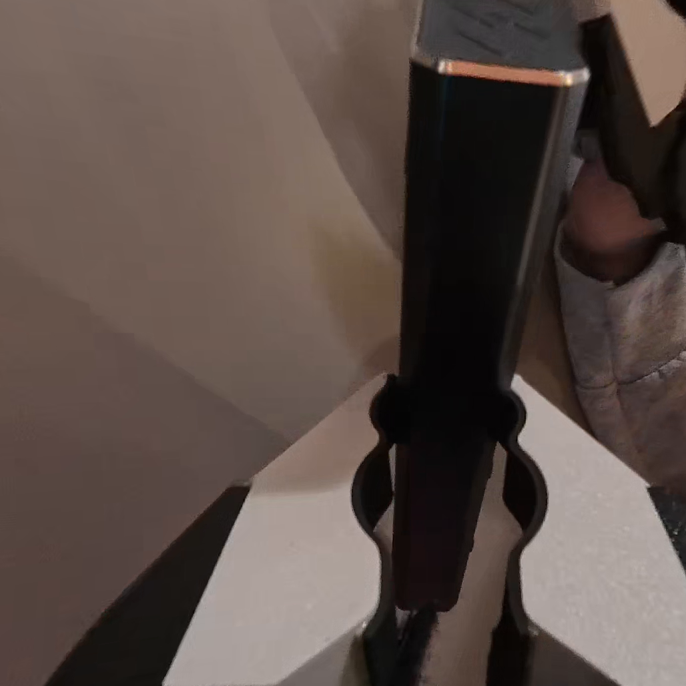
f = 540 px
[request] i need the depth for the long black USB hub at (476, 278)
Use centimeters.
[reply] 8.9 centimeters
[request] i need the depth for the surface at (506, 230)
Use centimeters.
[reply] 8.3 centimeters
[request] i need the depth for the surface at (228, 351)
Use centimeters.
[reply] 19.4 centimeters
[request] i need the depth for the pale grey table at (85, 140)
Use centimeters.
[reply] 17.9 centimeters
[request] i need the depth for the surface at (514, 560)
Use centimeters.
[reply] 7.2 centimeters
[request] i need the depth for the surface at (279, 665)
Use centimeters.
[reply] 6.3 centimeters
